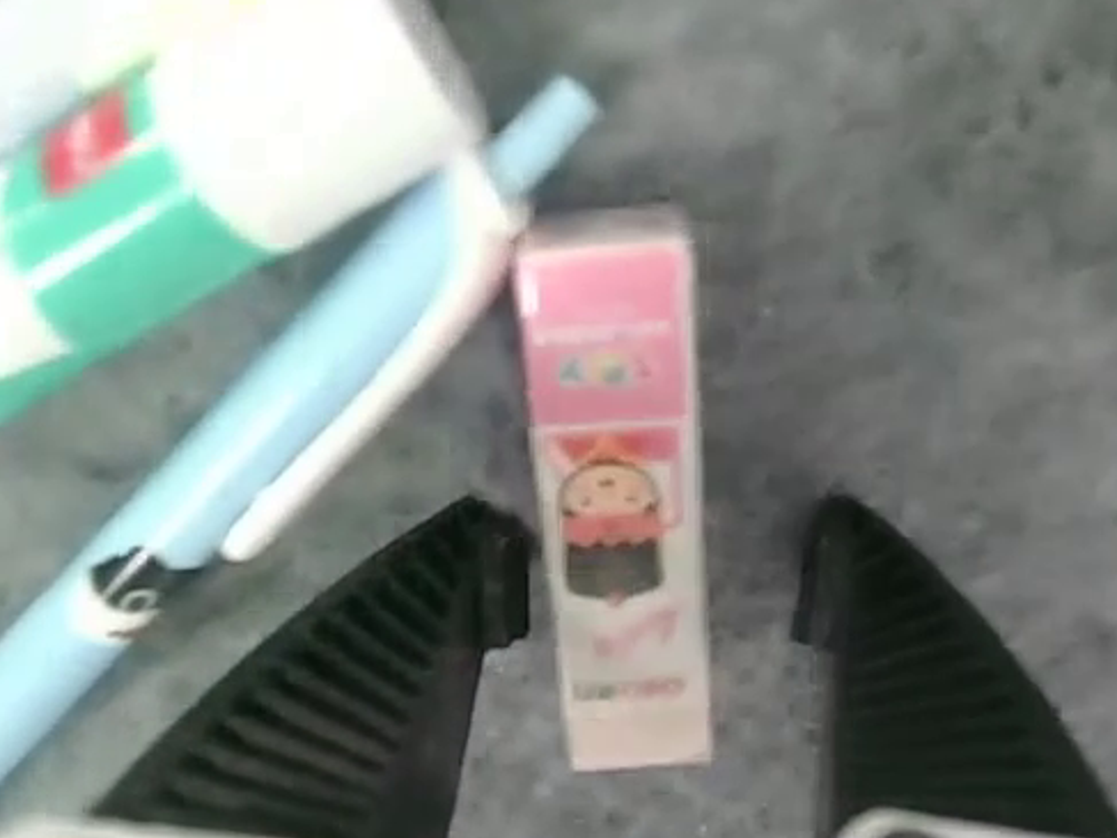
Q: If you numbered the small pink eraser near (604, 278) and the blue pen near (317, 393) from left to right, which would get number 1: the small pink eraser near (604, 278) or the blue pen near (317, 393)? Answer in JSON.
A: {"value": "the blue pen"}
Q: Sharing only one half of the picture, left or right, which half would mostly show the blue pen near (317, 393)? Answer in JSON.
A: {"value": "left"}
